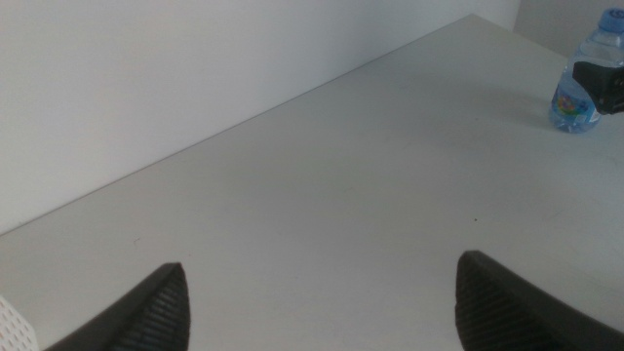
In the tool frame, what's the up-or-down component of the offset to the dustbin at (11, 327) from the tool axis?
Answer:
21.3 cm down
What's the approach distance from the fingertips to the dustbin at (11, 327)?
Answer:
24.1 cm
Camera view: the dustbin at (11, 327) left or right of the gripper?
Answer:
left
